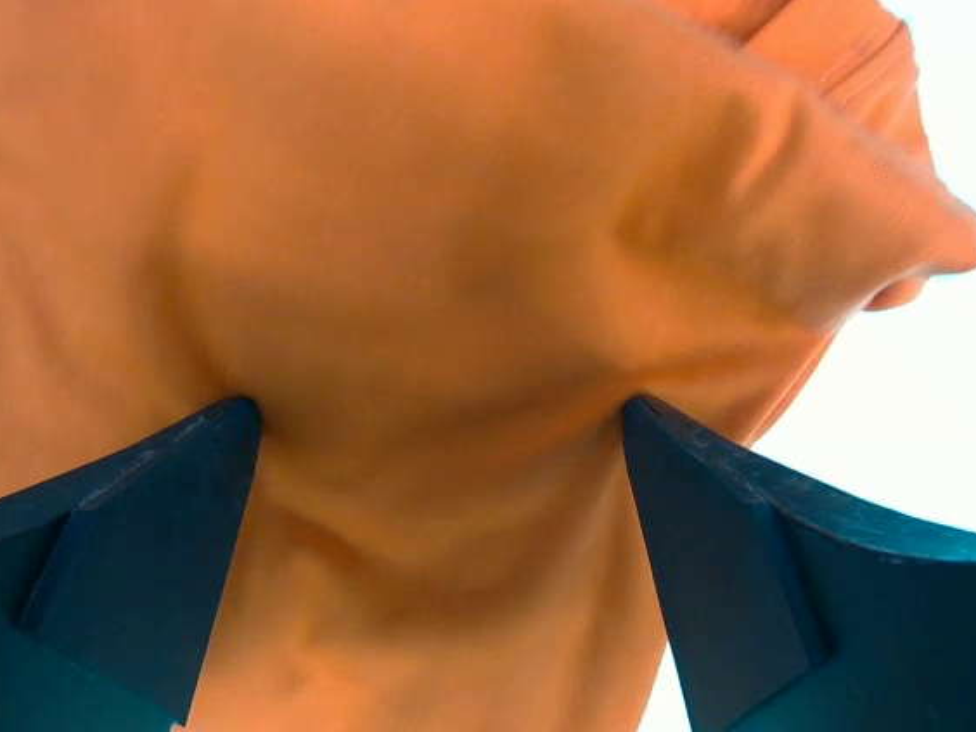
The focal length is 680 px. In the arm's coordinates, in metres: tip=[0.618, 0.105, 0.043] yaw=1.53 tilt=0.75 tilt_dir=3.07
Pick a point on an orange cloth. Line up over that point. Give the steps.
Orange cloth: pixel (395, 177)
Going straight down, the gripper lands at: (436, 400)
Gap right in the image ≈ -0.008 m
Gap up in the image ≈ 0.048 m
Image right, in the arm's axes = (cos(yaw), sin(yaw)) = (cos(1.53), sin(1.53)) = (0.041, 0.999)
Image up, in the arm's axes = (-sin(yaw), cos(yaw)) = (-0.999, 0.041)
Move = gap right × image right + gap up × image up = -0.008 × (0.041, 0.999) + 0.048 × (-0.999, 0.041) = (-0.048, -0.006) m
Target = tip + move = (0.618, 0.105) + (-0.048, -0.006) = (0.570, 0.099) m
Distance to move = √((-0.048)² + (-0.006)²) = 0.048 m
Lined up to begin with (within 0.02 m)? 0.048 ≥ 0.02, so no
